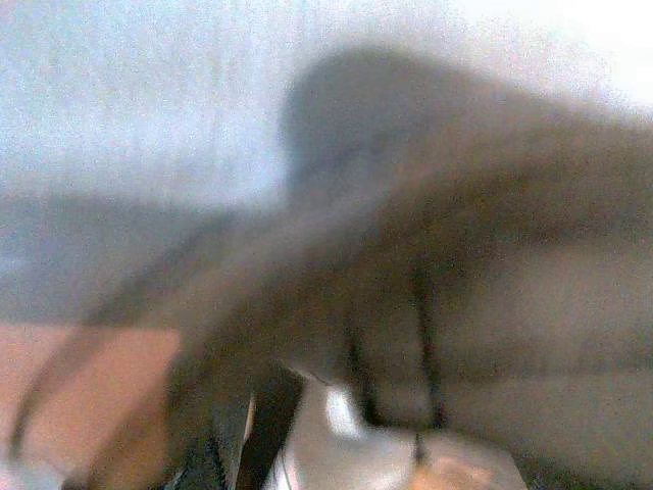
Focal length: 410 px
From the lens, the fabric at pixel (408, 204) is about sixty-seven millimetres away.
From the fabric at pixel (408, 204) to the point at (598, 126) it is thirty-one millimetres.
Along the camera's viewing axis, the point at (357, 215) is sixty-eight millimetres out.
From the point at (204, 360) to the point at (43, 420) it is twenty-nine millimetres.
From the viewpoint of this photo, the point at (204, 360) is seventy-one millimetres away.
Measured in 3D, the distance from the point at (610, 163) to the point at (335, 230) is forty-six millimetres.
